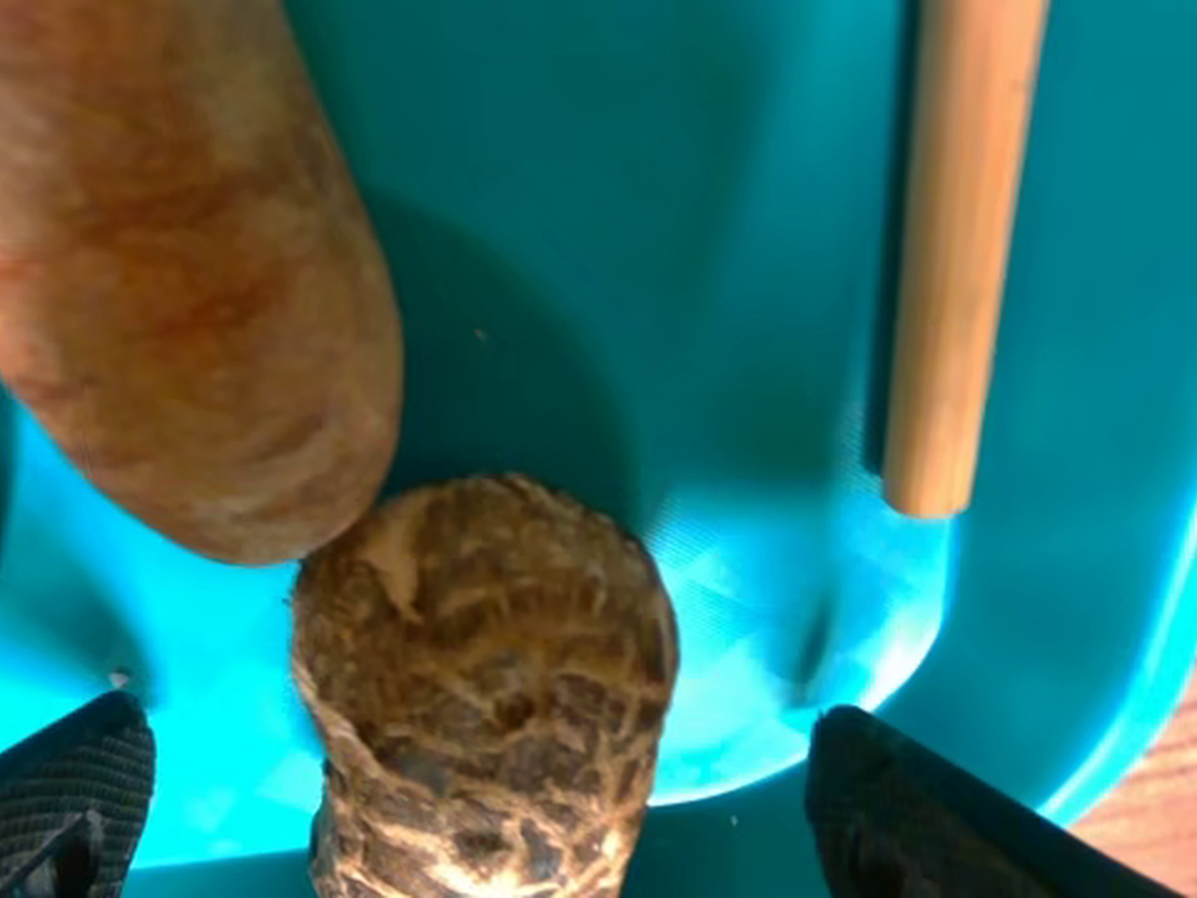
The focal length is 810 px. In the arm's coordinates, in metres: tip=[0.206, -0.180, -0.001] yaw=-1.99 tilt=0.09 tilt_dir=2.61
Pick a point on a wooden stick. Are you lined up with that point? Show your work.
Wooden stick: pixel (926, 437)
Where the gripper would land: (477, 696)
Error right in the picture ≈ 0.043 m
Error up in the picture ≈ 0.040 m
Picture right, in the arm's axes = (cos(yaw), sin(yaw)) = (cos(-1.99), sin(-1.99)) = (-0.407, -0.913)
Picture up, in the arm's axes = (-sin(yaw), cos(yaw)) = (0.913, -0.407)
Move = error right * picture right + error up * picture up = 0.043 * (-0.407, -0.913) + 0.040 * (0.913, -0.407) = (0.019, -0.056) m
New position = tip + move = (0.206, -0.180) + (0.019, -0.056) = (0.225, -0.236) m
Length of the move = sqrt(0.019^2 + (-0.056)^2) = 0.059 m
Lined up (within 0.02 m)? 0.059 >= 0.02, so no
